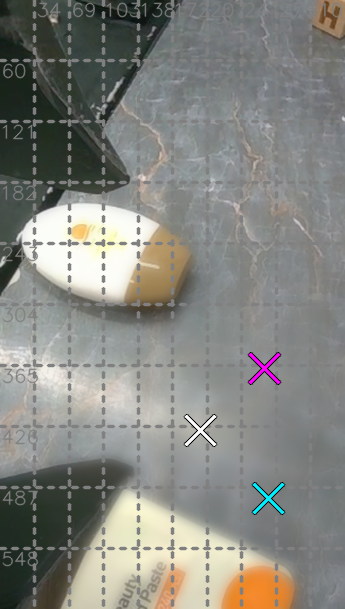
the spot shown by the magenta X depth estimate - 29.2 cm
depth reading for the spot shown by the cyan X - 25.6 cm
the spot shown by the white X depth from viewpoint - 27.3 cm
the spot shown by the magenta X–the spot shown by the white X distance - 5.0 cm
